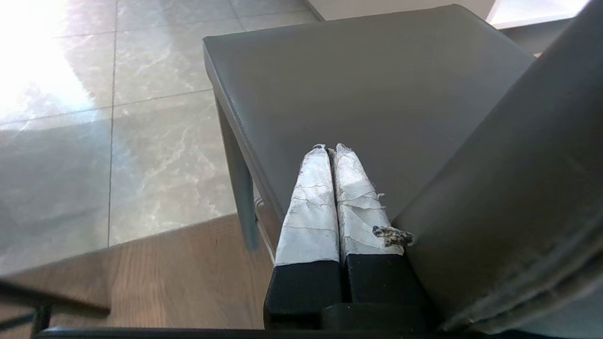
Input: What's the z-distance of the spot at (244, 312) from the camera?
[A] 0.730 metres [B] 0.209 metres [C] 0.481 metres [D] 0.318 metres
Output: A
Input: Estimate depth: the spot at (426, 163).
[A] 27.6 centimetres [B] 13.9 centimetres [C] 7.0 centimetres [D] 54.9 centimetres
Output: A
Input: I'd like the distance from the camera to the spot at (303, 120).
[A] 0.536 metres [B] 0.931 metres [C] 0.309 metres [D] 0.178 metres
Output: C
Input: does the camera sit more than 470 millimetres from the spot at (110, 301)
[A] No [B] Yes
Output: B
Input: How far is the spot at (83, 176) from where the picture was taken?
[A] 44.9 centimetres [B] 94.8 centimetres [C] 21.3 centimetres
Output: B
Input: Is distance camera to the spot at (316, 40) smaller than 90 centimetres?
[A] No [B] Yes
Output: B
